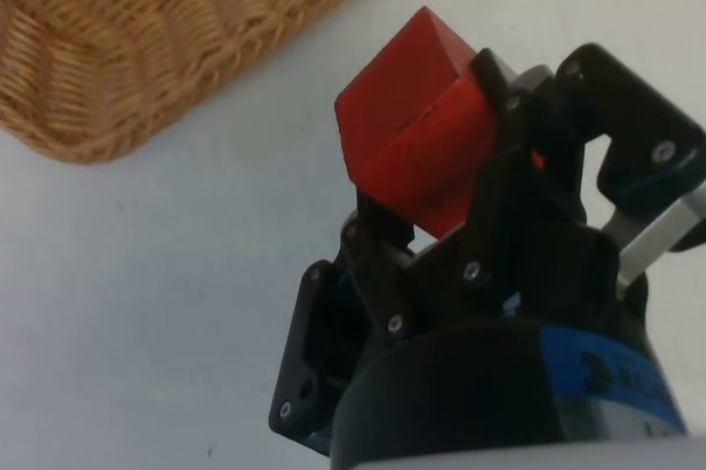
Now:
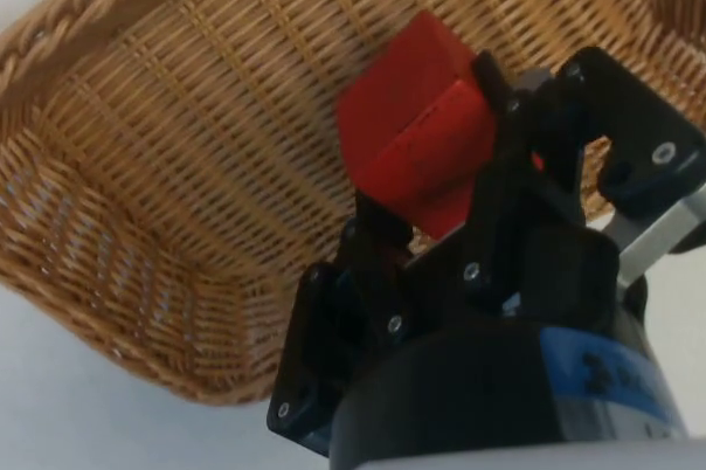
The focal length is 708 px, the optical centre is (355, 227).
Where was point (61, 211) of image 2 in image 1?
out of view
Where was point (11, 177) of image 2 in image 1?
out of view
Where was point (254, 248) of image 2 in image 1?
[107, 13]
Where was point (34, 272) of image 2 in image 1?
out of view
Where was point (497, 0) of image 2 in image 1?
out of view
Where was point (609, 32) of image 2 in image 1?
out of view
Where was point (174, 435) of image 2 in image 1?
[59, 235]
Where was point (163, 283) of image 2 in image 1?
[15, 39]
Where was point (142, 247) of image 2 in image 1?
out of view
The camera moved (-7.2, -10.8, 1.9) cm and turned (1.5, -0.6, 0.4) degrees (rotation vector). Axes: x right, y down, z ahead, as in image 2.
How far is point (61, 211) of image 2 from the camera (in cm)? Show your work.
Same point in image 1: out of view, so can't triangulate
Depth ≈ 30.5 cm
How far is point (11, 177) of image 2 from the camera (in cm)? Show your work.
Same point in image 1: out of view, so can't triangulate
Depth ≈ 29.2 cm
